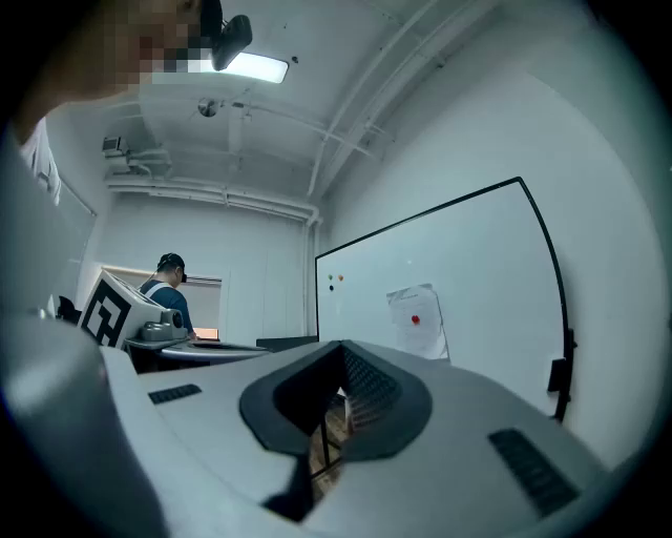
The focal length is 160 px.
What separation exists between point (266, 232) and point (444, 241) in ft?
6.99

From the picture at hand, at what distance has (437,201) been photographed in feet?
3.41

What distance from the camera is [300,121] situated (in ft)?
3.88

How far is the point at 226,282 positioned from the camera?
1660 millimetres

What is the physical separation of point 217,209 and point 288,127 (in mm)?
1415

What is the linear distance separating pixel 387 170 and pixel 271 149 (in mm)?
1661

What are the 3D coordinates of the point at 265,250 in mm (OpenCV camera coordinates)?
(-989, -218, 2013)

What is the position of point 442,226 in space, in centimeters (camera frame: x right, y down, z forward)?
(41.4, -16.1, 55.5)

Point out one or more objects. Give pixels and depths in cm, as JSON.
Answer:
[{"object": "sheet", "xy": [417, 321], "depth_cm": 57.4}]

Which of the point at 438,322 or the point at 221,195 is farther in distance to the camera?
the point at 221,195

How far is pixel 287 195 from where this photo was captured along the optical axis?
6.722 ft

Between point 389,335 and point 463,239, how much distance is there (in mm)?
496

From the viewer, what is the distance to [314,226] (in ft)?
8.07

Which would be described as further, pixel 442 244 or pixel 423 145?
pixel 423 145

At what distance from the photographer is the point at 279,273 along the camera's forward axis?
6.698ft

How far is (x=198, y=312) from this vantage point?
1443 mm

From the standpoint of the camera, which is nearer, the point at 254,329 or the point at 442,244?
the point at 442,244

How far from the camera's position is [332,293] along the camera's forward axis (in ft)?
3.00
